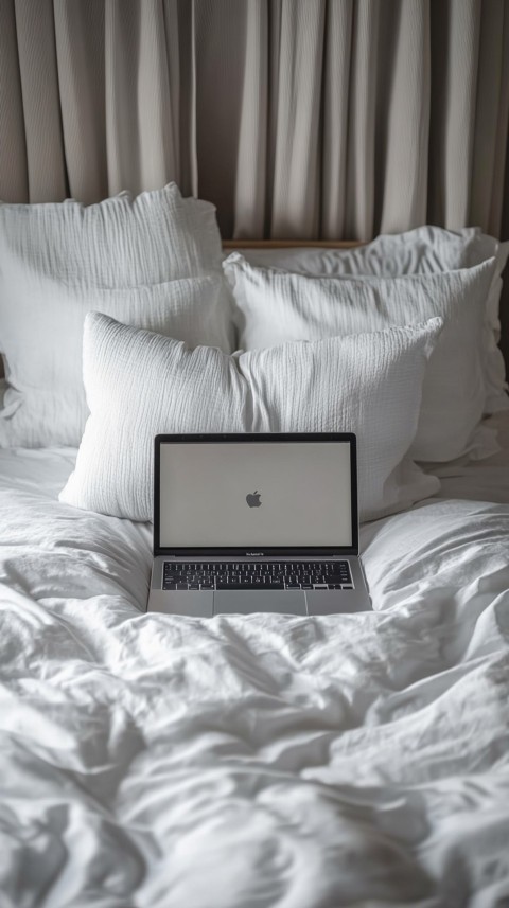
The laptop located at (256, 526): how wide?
around 31 cm
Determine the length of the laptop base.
around 32 cm
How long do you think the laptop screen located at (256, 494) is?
around 30 cm
